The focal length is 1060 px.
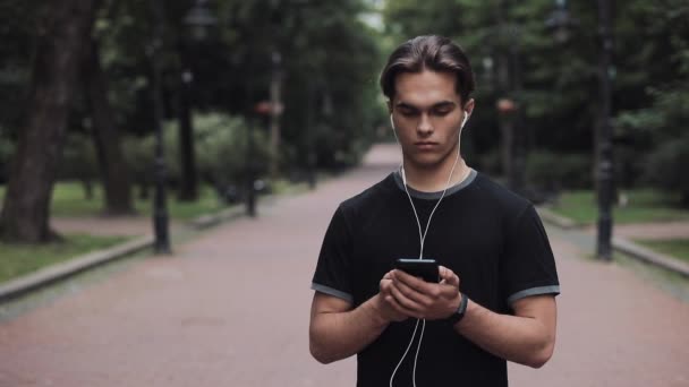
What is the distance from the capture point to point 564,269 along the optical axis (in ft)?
48.9

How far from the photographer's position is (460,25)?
50688 mm

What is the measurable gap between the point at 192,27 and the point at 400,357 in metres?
21.1

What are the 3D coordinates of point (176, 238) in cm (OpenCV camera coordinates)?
(-331, 88, 2084)

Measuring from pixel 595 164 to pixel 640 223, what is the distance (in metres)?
13.4

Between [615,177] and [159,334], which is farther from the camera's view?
[615,177]

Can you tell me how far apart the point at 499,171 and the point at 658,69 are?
2857 centimetres

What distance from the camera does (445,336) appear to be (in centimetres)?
269

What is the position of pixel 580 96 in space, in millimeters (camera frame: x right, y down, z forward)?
(8055, -3303, 36156)

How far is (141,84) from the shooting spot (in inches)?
1554

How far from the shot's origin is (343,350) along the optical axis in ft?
8.89

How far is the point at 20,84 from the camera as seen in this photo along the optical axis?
103 ft

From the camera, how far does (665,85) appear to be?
58.7 ft

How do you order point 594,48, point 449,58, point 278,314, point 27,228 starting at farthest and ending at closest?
point 594,48 → point 27,228 → point 278,314 → point 449,58

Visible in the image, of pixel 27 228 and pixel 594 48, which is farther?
pixel 594 48

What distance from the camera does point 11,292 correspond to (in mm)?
11766

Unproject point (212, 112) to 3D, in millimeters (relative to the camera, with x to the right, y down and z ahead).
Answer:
(-5594, -3433, 44938)

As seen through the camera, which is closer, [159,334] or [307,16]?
[159,334]

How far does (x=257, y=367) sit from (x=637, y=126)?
12666 mm

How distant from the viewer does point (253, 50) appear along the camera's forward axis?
36781 millimetres

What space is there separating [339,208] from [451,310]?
52 centimetres

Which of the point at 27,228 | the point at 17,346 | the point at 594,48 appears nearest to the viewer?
the point at 17,346

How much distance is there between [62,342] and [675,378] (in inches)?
202
